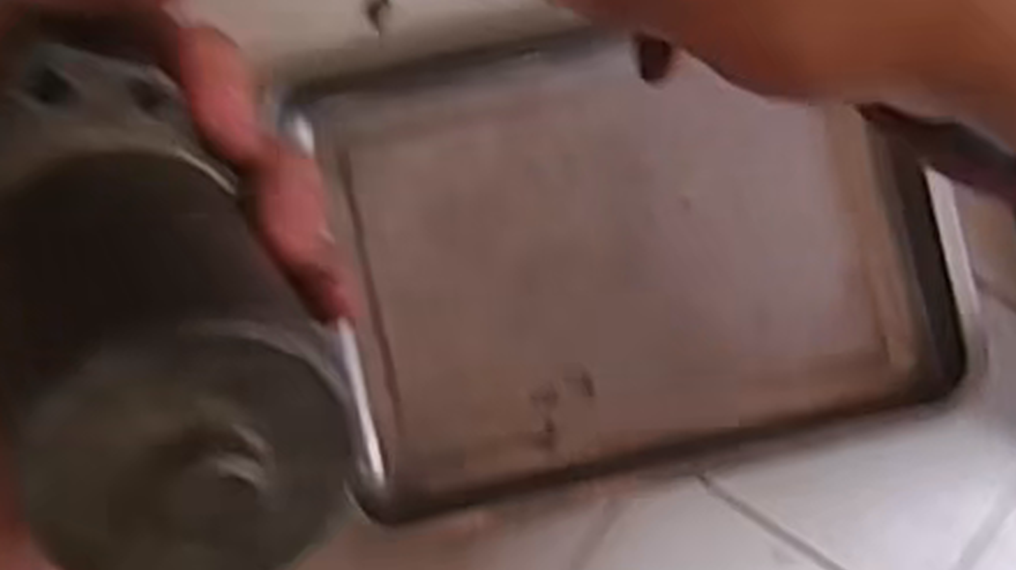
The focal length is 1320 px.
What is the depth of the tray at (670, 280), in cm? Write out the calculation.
Opposite edges: (341, 345), (938, 209)
Real size ≈ 37.0 cm
Size in the image = √((938 − 341)² + (345 − 209)²) = 612 px
Depth = focal length × real size ÷ size in the image = 1320 × 37.0 ÷ 612 = 79.8 cm
